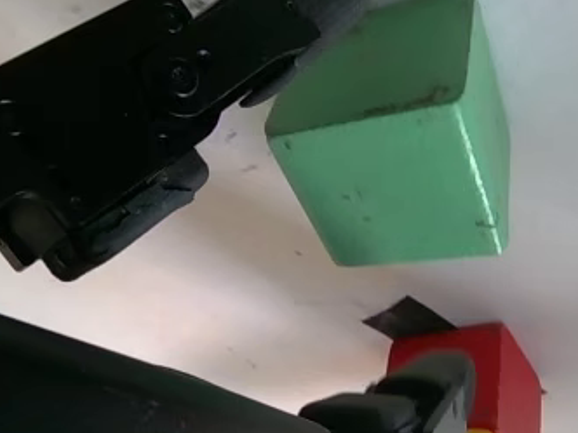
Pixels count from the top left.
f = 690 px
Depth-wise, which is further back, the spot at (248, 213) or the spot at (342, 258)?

The spot at (248, 213)

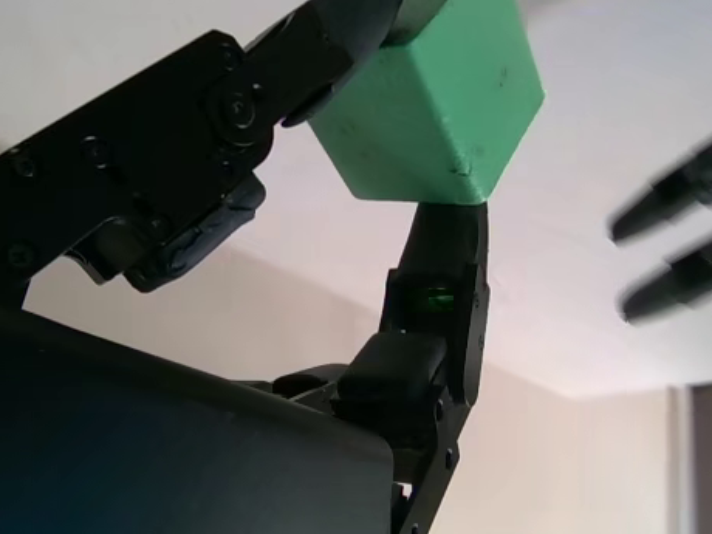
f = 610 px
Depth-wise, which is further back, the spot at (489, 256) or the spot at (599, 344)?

The spot at (599, 344)

